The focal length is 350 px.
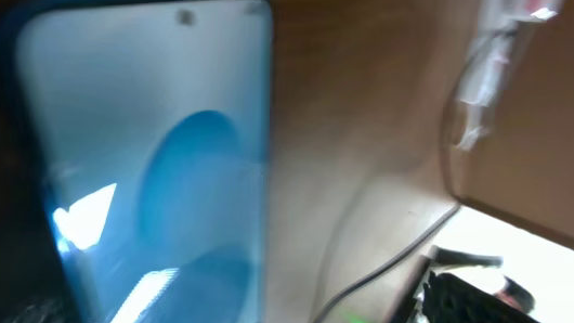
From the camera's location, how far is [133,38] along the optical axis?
0.076m

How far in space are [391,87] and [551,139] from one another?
72.3cm

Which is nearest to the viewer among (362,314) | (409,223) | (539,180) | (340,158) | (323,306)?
(340,158)

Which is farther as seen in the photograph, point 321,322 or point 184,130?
point 321,322

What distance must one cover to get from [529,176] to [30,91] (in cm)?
97.4

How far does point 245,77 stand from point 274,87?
0.085 feet

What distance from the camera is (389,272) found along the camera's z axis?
0.427 metres

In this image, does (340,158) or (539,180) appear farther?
(539,180)

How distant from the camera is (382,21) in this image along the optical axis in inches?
7.82

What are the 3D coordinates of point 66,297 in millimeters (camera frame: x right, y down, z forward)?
(-51, 31, 78)

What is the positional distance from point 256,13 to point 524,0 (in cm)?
36.2

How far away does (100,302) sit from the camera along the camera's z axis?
0.292 ft

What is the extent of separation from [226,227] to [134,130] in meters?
0.058

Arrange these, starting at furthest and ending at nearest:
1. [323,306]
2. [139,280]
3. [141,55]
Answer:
[323,306], [139,280], [141,55]

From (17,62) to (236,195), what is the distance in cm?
8.0

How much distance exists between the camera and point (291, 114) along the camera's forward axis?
154 millimetres

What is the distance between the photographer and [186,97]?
0.093 metres

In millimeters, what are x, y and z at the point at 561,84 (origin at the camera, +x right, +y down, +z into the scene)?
(543, -153, 717)

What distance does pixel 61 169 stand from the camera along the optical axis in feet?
0.233

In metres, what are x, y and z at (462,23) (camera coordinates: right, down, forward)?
(0.165, -0.130, 0.338)

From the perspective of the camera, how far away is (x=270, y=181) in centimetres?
15.6

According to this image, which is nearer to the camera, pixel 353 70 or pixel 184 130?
pixel 184 130

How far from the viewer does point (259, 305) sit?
0.588 ft
